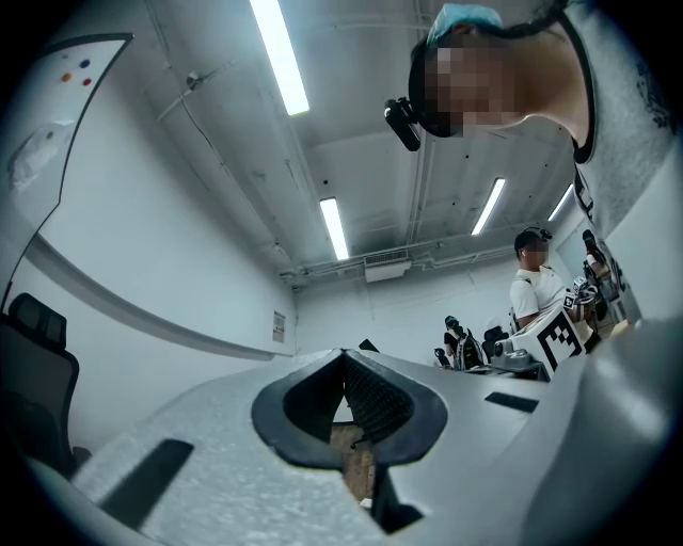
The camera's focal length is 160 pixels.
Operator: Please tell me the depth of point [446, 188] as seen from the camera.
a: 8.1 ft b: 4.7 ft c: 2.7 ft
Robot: a
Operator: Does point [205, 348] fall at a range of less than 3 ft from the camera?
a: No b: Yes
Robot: a
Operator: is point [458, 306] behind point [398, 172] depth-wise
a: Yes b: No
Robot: a
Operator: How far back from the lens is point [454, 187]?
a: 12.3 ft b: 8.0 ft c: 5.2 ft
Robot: b
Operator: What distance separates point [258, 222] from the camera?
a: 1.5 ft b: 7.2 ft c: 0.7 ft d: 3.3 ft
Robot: b
